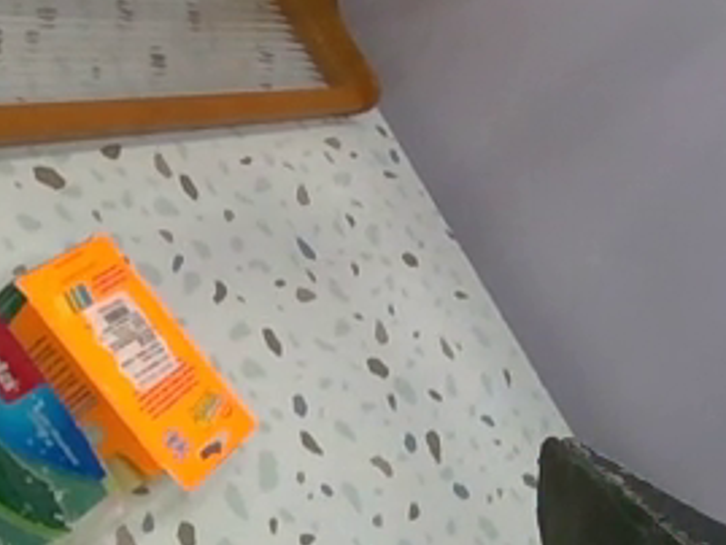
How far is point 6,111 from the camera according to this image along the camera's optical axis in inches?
22.81

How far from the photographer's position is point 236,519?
0.574 meters

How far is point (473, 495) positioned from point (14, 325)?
1.224ft

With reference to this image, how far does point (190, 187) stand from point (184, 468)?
0.824 ft

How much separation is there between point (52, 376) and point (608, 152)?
0.539 meters

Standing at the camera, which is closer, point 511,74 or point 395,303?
point 395,303

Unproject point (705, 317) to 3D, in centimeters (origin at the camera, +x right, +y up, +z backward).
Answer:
(27.1, -3.6, -85.7)

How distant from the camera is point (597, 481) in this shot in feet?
0.412

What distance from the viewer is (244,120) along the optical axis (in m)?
0.763

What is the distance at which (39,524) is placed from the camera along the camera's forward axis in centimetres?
41.3

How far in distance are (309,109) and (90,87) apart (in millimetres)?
202

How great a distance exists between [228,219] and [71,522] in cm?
32.0

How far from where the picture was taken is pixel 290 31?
0.909 metres

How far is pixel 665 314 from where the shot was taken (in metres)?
0.874

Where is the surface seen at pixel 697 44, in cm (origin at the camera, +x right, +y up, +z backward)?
(25.6, 17.6, -83.0)

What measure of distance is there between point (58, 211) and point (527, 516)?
0.407m

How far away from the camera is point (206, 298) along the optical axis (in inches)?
25.71

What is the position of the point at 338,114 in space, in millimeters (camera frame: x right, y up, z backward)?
(-21, 129, -867)

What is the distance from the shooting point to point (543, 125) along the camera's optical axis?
906 mm
